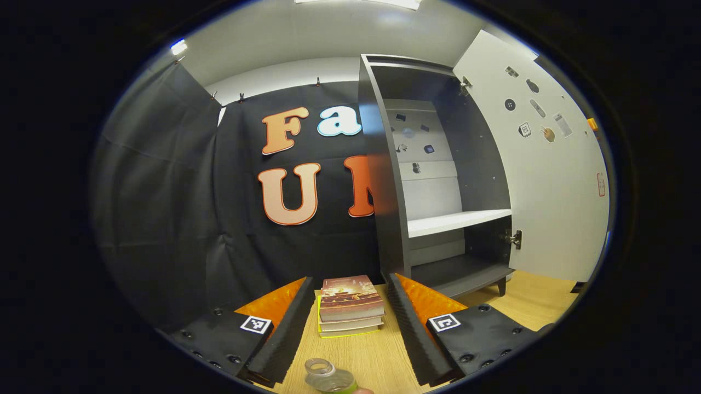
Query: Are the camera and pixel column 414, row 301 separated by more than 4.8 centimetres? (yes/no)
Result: Yes.
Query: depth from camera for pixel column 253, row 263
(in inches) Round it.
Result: 30 inches.
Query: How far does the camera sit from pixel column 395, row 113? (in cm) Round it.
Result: 68 centimetres.
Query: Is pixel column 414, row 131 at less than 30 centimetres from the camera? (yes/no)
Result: No.
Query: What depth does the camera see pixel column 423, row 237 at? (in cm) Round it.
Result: 58 centimetres.
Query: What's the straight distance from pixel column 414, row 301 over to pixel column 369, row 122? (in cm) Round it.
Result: 54 centimetres.
